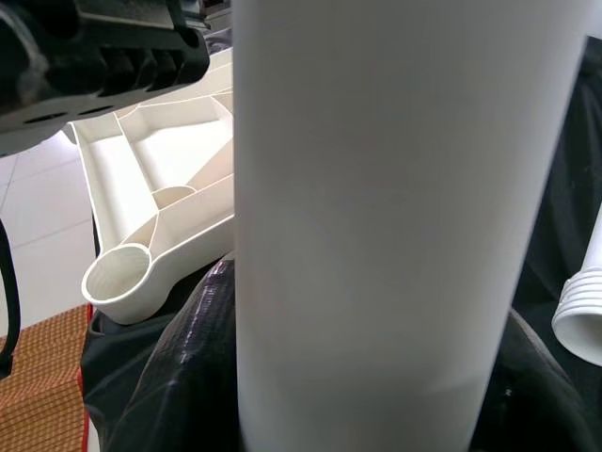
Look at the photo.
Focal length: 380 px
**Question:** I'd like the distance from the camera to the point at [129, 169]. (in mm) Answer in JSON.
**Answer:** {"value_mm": 387}

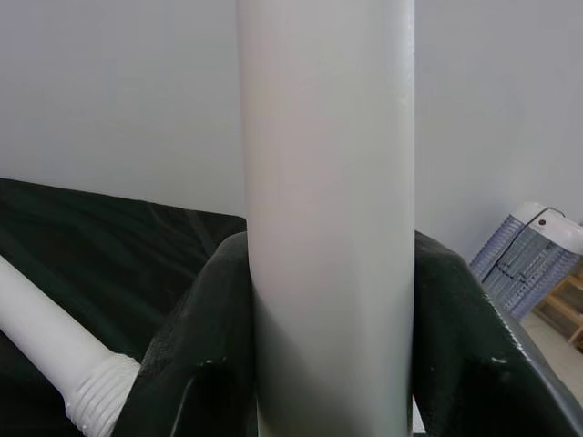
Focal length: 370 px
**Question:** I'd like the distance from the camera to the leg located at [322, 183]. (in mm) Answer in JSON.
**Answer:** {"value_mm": 62}

